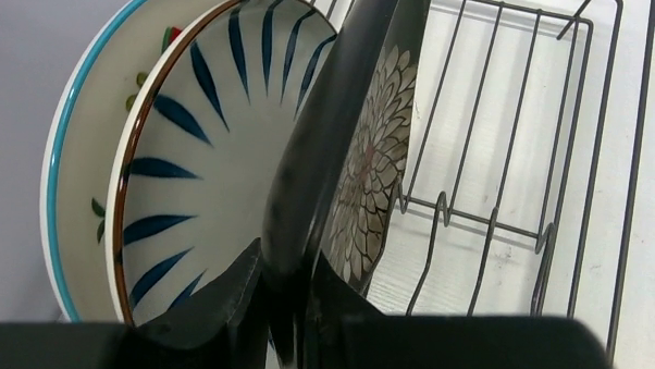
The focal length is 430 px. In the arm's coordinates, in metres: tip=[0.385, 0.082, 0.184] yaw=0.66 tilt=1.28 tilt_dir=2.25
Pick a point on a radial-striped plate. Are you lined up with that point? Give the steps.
Radial-striped plate: pixel (208, 149)
Going straight down, the gripper lands at: (287, 248)
Offset right in the image ≈ -0.037 m
Offset up in the image ≈ 0.049 m
Image right, in the arm's axes = (cos(yaw), sin(yaw)) = (cos(0.66), sin(0.66)) = (0.790, 0.613)
Image up, in the arm's axes = (-sin(yaw), cos(yaw)) = (-0.613, 0.790)
Move = offset right · image right + offset up · image up = -0.037 · (0.790, 0.613) + 0.049 · (-0.613, 0.790) = (-0.059, 0.016) m
Goal = tip + move = (0.385, 0.082) + (-0.059, 0.016) = (0.326, 0.098) m
Length of the move = √((-0.059)² + 0.016²) = 0.061 m
Lined up (within 0.02 m)? 0.061 ≥ 0.02, so no
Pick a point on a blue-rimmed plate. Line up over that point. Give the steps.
Blue-rimmed plate: pixel (77, 149)
Going straight down, the gripper lands at: (287, 248)
Offset right in the image ≈ -0.068 m
Offset up in the image ≈ 0.027 m
Image right, in the arm's axes = (cos(yaw), sin(yaw)) = (cos(0.66), sin(0.66)) = (0.790, 0.613)
Image up, in the arm's axes = (-sin(yaw), cos(yaw)) = (-0.613, 0.790)
Move = offset right · image right + offset up · image up = -0.068 · (0.790, 0.613) + 0.027 · (-0.613, 0.790) = (-0.070, -0.020) m
Goal = tip + move = (0.385, 0.082) + (-0.070, -0.020) = (0.315, 0.062) m
Length of the move = √((-0.070)² + (-0.020)²) = 0.073 m
Already lined up (within 0.02 m)? 0.073 ≥ 0.02, so no
